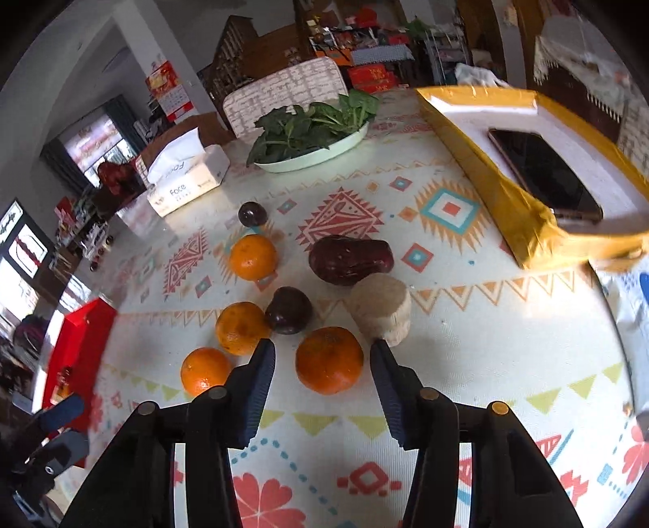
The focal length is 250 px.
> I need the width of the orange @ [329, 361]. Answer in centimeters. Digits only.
3.3
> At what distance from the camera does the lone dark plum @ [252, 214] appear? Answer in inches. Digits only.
8.8
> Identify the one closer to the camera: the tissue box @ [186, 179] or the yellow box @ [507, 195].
yellow box
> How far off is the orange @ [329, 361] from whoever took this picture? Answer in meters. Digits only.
0.104
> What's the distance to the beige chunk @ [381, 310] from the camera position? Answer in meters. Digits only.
0.107
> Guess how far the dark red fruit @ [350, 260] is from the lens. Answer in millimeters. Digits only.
139
